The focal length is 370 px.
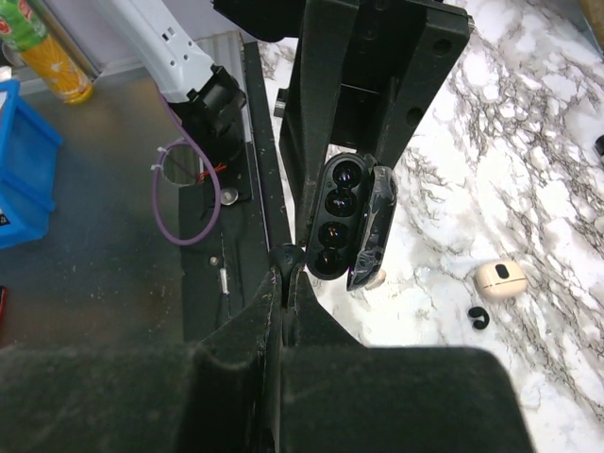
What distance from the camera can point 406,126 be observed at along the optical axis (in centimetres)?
18.5

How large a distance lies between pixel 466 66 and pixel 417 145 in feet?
0.605

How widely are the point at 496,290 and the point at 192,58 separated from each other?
0.449 metres

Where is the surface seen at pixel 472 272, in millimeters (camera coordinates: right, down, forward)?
(211, 55, 464)

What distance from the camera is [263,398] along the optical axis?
6.2 cm

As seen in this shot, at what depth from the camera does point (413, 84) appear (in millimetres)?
174

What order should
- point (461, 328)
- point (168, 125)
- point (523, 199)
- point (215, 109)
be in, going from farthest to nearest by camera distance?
1. point (168, 125)
2. point (523, 199)
3. point (215, 109)
4. point (461, 328)

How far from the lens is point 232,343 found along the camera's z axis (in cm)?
7.6

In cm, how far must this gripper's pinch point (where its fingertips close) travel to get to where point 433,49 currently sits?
11.9

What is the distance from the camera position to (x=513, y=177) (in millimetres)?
513

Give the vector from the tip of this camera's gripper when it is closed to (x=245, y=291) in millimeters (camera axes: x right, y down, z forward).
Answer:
(-72, 63, 343)

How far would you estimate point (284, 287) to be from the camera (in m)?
0.125

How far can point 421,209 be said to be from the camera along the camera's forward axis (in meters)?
0.509

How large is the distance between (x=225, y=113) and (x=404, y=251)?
0.295 meters

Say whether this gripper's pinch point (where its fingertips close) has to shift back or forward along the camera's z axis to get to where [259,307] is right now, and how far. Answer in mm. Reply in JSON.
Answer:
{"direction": "back", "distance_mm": 47}

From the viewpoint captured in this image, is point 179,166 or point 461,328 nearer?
point 461,328

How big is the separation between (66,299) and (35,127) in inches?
11.53

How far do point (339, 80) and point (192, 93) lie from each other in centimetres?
32.2

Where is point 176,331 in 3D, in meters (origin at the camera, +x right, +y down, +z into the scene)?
(-0.165, 0.133, 0.476)

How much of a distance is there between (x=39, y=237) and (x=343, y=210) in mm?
556

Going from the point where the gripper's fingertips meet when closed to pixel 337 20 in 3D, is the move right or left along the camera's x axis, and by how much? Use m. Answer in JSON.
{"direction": "right", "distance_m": 0.020}

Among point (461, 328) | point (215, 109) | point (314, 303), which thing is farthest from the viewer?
point (215, 109)

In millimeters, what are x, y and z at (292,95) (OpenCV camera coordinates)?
(-7, -73, 204)

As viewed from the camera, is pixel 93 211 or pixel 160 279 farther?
pixel 93 211

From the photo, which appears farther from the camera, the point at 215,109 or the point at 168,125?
the point at 168,125

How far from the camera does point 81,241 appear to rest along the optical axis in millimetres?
555

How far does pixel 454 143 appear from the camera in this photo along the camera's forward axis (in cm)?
54.9
